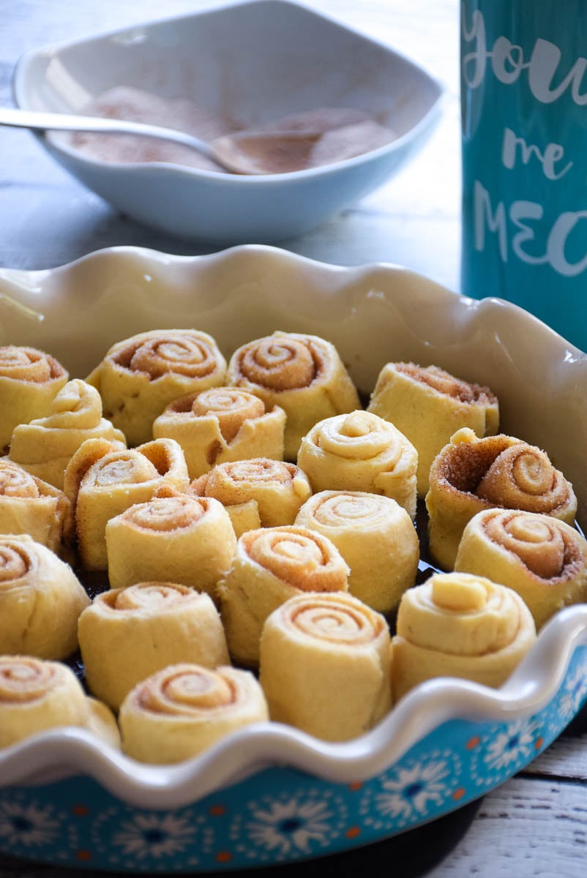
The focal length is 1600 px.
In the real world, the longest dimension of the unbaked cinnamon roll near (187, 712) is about 4.1 cm.
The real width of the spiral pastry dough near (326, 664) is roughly 4.0 cm.
